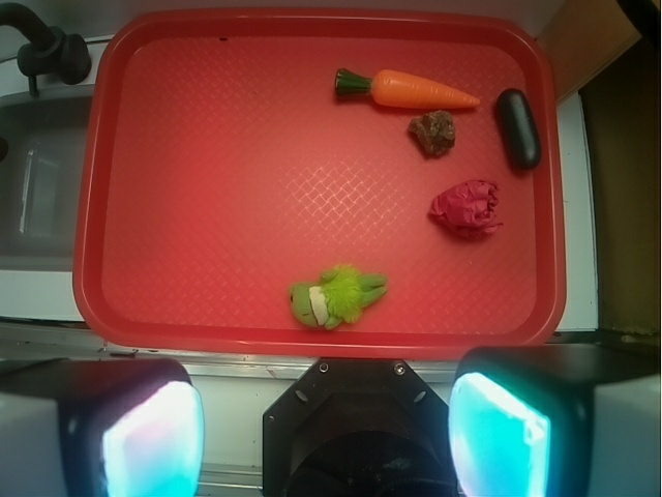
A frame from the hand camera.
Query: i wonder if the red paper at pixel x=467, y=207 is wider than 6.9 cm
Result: no
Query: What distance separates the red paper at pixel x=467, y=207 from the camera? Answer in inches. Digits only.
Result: 9.9
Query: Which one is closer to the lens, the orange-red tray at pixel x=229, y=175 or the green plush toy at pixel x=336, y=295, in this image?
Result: green plush toy
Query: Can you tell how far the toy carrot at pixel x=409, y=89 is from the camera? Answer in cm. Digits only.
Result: 28.5
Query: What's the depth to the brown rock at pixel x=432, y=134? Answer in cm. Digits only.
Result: 27.4
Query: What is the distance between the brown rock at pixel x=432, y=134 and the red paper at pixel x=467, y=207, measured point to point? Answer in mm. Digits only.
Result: 69
